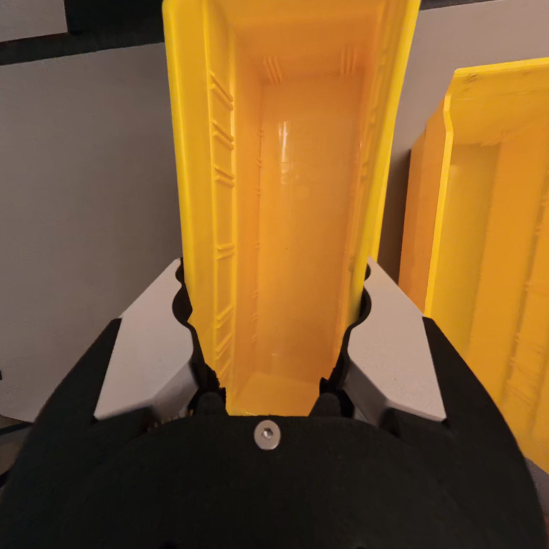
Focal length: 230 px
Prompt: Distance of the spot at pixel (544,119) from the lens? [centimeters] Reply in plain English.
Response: Close to 18.2 cm.

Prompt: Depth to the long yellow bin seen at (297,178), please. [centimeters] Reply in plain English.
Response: It's about 17.9 cm away.

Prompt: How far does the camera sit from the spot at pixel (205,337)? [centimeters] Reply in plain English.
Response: About 14.7 cm from the camera.

